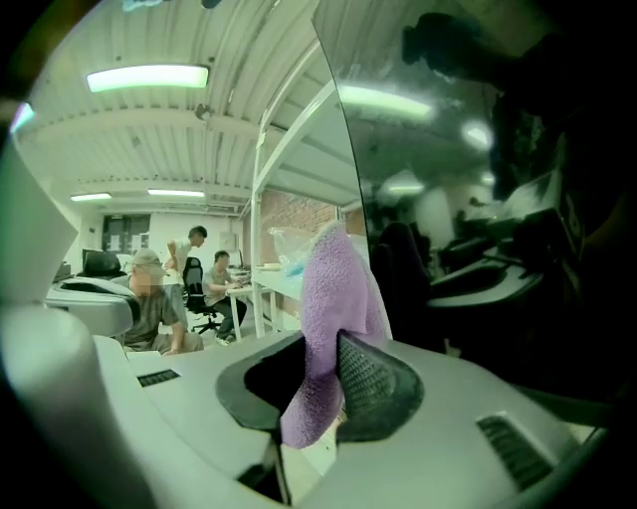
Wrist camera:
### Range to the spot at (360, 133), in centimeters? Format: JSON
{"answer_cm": 11.0}

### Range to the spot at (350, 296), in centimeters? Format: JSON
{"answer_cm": 9.3}

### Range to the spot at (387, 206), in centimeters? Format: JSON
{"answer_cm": 10.5}

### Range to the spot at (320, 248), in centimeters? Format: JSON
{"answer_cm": 9.7}

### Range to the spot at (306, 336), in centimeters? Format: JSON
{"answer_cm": 9.2}

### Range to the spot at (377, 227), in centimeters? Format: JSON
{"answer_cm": 11.3}

